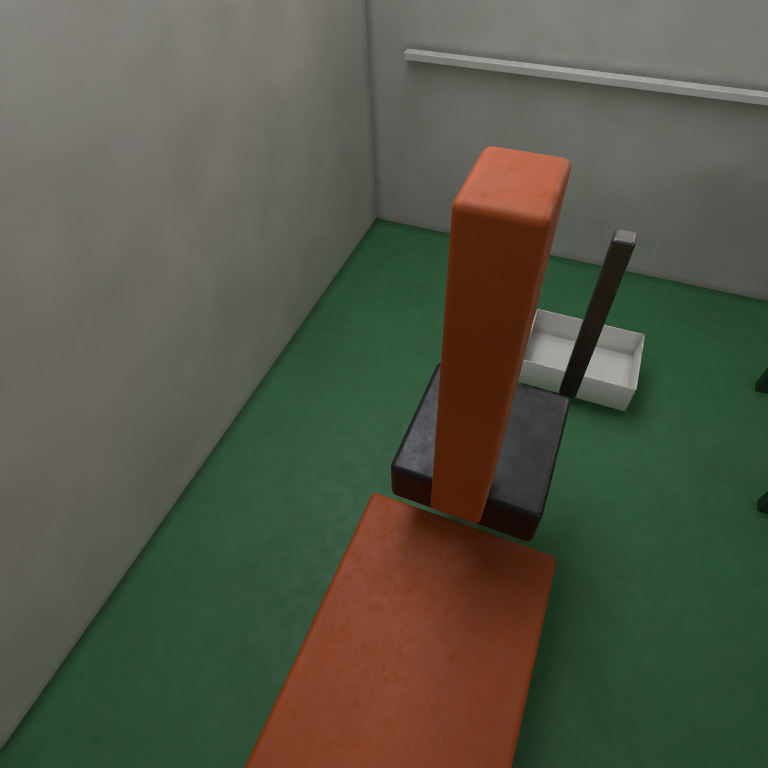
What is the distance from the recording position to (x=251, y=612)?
191.5 cm

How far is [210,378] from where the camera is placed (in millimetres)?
2176

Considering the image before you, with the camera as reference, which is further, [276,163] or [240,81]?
[276,163]

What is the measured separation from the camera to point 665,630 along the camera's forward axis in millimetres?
1832

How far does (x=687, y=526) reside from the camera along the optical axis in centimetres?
206.0

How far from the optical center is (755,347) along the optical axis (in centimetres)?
261.4

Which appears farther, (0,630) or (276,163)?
(276,163)

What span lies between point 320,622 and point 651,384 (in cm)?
180.9

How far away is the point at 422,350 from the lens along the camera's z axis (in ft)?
8.778

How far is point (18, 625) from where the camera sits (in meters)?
1.603

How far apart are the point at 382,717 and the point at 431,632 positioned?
260 mm

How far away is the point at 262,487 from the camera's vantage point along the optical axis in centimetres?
222.7

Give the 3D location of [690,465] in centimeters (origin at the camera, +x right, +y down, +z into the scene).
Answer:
(125.7, 33.4, 222.4)

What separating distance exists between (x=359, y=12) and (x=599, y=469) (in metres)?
2.290

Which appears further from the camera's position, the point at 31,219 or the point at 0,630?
the point at 0,630

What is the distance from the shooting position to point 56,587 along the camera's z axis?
170.4cm

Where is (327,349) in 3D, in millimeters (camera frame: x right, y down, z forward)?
(-282, -172, 2702)

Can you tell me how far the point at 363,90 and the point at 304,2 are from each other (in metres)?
0.698

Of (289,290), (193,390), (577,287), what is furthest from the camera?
(577,287)

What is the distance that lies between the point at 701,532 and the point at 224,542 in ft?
5.940

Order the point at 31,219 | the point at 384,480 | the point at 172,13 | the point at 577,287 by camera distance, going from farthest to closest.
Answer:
the point at 577,287
the point at 384,480
the point at 172,13
the point at 31,219

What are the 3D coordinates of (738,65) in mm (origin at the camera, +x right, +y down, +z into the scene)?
(1399, -1257, 2140)

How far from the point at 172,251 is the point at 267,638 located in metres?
1.340
